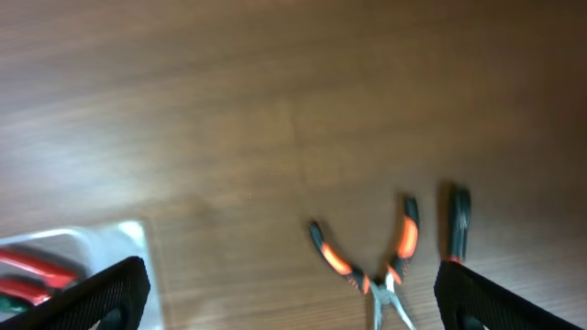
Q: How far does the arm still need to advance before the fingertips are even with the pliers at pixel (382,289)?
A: 16 cm
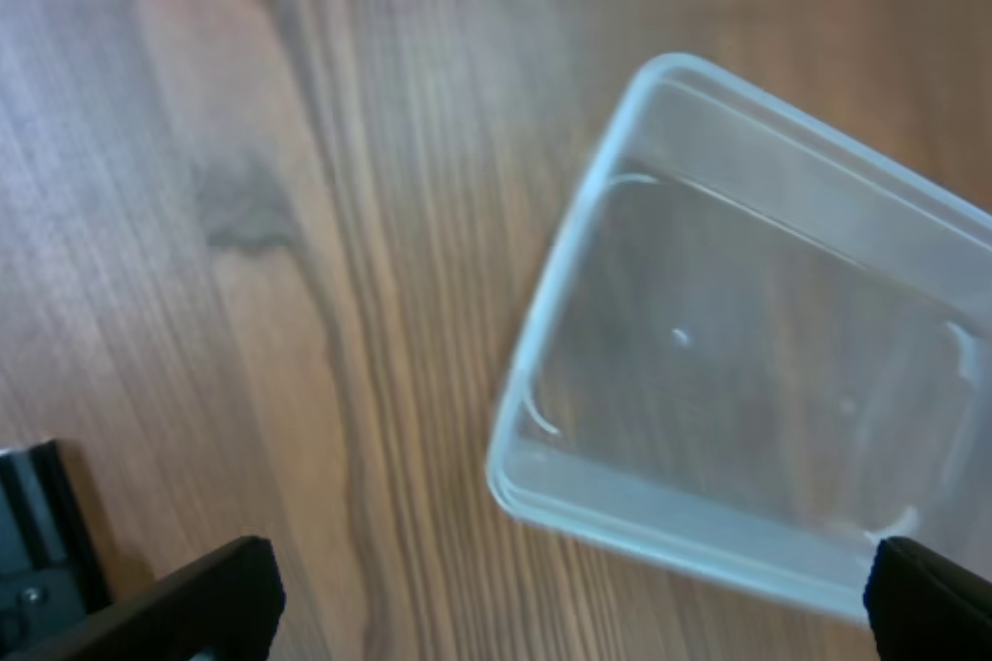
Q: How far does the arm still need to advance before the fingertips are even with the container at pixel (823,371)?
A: 25 cm
